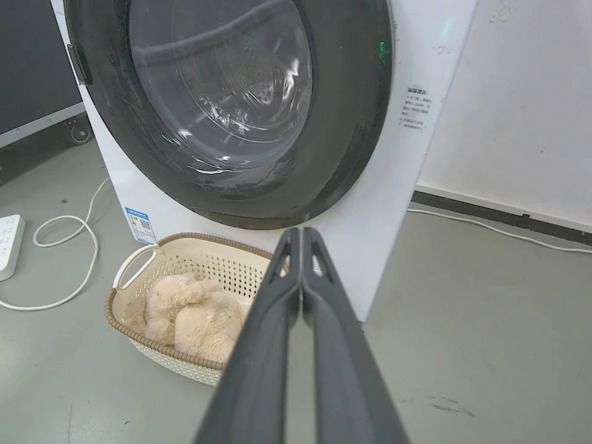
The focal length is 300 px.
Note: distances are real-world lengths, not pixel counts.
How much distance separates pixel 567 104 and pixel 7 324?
1.380m

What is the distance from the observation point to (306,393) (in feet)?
1.758

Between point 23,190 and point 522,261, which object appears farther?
point 23,190

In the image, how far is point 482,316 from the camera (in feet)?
2.298

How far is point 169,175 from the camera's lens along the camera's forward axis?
0.534 m

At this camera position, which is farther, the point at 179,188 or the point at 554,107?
the point at 554,107

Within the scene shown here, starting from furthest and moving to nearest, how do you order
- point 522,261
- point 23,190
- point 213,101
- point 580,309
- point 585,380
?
point 23,190 → point 522,261 → point 580,309 → point 585,380 → point 213,101

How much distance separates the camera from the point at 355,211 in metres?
0.473

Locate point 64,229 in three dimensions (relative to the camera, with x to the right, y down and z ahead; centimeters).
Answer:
(-66.5, 2.0, 85.0)

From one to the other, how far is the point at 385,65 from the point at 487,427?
620mm

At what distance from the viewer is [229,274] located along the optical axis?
66.5 centimetres

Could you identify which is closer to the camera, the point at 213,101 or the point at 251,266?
the point at 213,101

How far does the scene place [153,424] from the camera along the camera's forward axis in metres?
0.500

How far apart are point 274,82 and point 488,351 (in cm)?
67.7

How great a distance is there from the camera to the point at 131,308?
21.40 inches

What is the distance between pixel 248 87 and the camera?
46.7 centimetres

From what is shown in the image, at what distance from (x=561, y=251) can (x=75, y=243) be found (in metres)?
1.380

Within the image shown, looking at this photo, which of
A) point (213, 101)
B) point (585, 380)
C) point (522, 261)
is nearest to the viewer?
point (213, 101)

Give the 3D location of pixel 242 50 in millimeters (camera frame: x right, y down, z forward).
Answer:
(-79, -250, 434)

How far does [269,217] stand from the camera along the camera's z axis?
493 mm

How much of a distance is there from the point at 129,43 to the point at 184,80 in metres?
0.094

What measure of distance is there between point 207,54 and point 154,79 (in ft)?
0.362

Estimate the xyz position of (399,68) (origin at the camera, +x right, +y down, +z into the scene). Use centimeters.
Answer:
(11.5, -17.3, 33.7)
